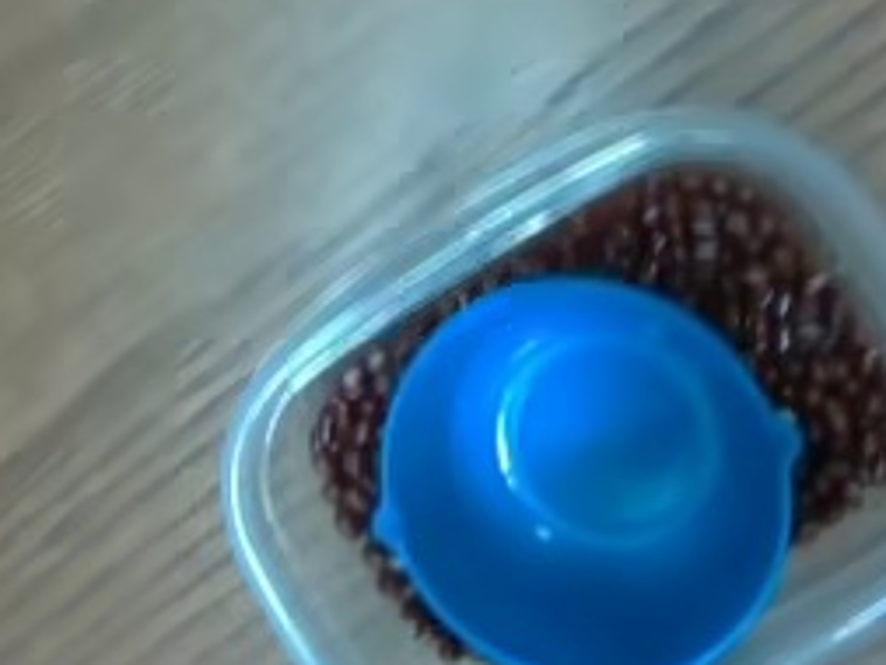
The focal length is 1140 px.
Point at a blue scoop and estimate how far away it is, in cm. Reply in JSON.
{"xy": [590, 446], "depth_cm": 27.2}
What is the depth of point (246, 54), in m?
0.333
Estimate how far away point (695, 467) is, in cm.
25.7
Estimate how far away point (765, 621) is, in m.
0.249
